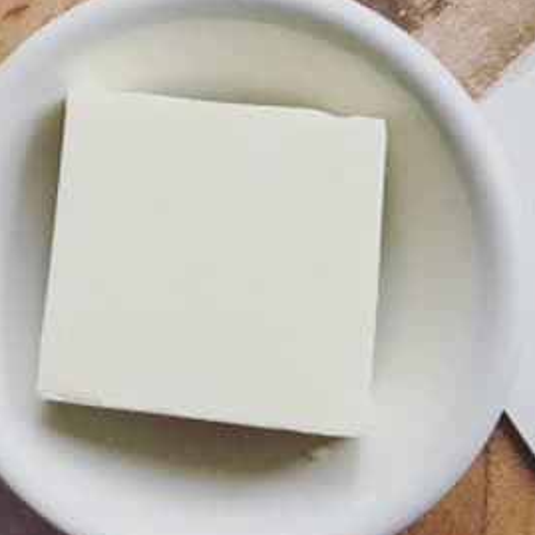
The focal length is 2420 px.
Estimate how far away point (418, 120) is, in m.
0.419
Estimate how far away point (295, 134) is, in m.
0.418
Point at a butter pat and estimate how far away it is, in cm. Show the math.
Position in the image: (213, 261)
Edges: (58, 189), (372, 333)
Apparent size = sqrt((372 - 58)**2 + (333 - 189)**2) = 345 px
Actual size ~ 5.9 cm
Distance = focal length * actual size / apparent size = 2420 * 5.9 / 345 = 41.4 cm
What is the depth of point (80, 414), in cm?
42.3
